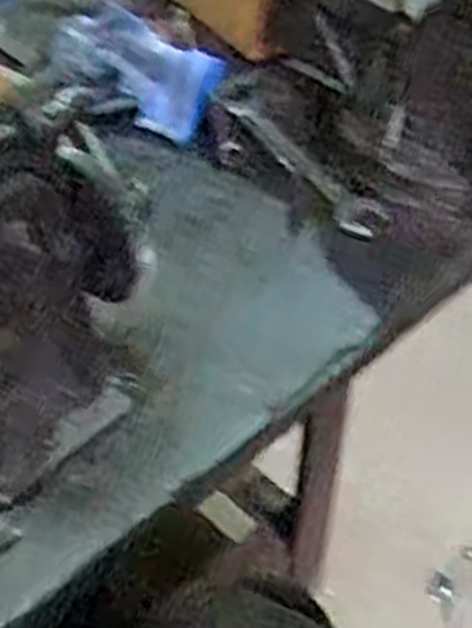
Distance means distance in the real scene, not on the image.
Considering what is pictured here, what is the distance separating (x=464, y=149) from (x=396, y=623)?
0.633 meters

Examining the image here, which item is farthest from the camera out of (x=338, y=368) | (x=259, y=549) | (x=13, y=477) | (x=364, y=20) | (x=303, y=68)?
(x=259, y=549)

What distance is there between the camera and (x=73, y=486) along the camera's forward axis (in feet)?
1.553

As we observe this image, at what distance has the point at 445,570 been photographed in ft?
3.697

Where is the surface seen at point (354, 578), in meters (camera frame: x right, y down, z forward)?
(0.130, 0.290, 1.096)

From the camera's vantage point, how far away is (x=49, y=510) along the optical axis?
46.4cm

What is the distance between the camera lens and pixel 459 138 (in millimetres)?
619

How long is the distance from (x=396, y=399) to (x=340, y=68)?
0.571 metres

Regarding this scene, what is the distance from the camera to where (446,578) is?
1124mm

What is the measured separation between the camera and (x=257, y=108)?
71.8 centimetres

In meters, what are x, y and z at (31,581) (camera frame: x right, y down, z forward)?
(-0.090, 0.118, 0.441)

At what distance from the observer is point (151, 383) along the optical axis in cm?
51.0

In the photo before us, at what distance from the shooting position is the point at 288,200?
2.119ft

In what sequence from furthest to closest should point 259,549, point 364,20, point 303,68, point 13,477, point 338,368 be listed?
point 259,549 → point 303,68 → point 364,20 → point 338,368 → point 13,477

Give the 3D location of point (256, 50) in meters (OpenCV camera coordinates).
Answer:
(0.016, -0.204, 0.743)

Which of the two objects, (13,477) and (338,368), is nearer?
(13,477)

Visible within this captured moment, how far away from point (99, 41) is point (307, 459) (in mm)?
555

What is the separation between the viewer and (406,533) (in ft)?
3.703

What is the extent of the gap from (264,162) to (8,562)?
336 mm

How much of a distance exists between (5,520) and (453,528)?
2.579 feet

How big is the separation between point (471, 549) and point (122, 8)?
2.448 ft

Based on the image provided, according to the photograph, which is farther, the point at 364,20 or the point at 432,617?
the point at 432,617
